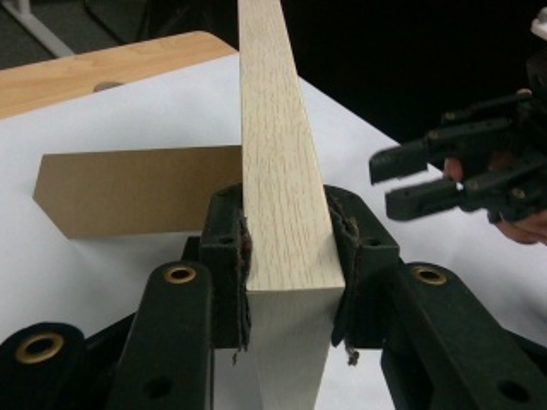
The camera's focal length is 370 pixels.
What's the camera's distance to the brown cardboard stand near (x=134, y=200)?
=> roughly 26.2 cm
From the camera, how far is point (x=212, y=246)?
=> roughly 7.7 cm
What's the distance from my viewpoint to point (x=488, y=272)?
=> roughly 41.0 cm
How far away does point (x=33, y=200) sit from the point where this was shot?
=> roughly 27.0 cm
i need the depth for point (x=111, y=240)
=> roughly 27.4 cm
